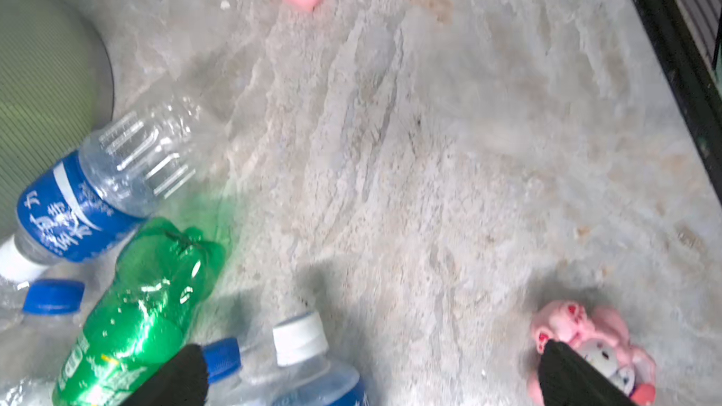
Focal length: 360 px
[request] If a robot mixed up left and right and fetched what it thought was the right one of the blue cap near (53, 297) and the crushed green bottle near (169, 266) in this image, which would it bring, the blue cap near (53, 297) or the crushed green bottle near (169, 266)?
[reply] the blue cap
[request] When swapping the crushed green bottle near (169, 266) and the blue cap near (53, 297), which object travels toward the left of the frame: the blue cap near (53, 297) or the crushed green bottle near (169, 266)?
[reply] the crushed green bottle
